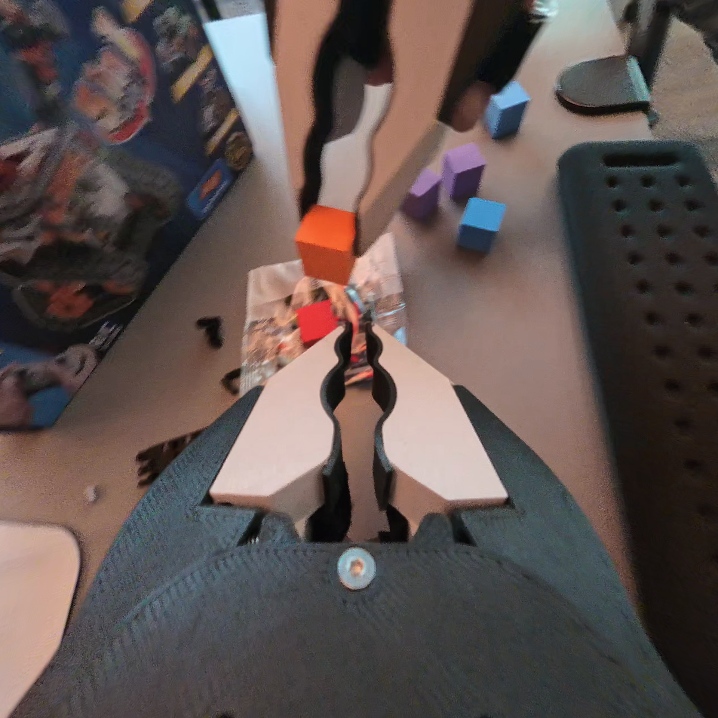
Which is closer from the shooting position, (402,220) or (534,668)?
(534,668)

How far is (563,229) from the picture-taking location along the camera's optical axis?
23.5 cm

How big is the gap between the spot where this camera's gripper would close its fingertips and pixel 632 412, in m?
0.170

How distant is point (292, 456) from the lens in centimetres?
7.2

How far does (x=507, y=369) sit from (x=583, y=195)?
14.1 cm

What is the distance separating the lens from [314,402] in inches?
3.49

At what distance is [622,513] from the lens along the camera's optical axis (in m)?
0.178

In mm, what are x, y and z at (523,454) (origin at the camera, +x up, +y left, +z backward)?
(-23, -40, -73)

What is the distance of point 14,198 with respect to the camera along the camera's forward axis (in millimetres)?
166

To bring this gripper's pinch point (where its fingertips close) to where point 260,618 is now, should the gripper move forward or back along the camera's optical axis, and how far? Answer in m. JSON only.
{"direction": "back", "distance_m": 0.108}

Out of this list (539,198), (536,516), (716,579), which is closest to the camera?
(536,516)

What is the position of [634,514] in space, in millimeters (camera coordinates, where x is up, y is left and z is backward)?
(-87, -153, -168)

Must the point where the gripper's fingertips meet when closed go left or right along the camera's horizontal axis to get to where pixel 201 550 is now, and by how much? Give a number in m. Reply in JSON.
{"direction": "left", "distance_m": 0.029}

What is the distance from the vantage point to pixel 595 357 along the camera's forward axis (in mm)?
200

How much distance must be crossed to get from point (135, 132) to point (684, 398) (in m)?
0.380

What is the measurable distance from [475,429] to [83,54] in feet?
0.894

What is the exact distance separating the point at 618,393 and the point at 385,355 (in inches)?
6.63

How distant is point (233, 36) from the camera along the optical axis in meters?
0.366

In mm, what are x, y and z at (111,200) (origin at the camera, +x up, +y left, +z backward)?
(110, 171, -208)

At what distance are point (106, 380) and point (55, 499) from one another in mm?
93

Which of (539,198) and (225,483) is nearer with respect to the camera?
(225,483)

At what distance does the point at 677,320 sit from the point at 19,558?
1.541 feet

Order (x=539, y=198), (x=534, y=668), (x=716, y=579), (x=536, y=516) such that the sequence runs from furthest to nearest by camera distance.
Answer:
(x=539, y=198) → (x=716, y=579) → (x=536, y=516) → (x=534, y=668)

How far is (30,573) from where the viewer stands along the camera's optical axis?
21.1 centimetres

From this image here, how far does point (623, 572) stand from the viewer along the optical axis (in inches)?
6.67

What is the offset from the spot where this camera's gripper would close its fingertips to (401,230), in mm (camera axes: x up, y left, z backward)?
(94, -36, -104)
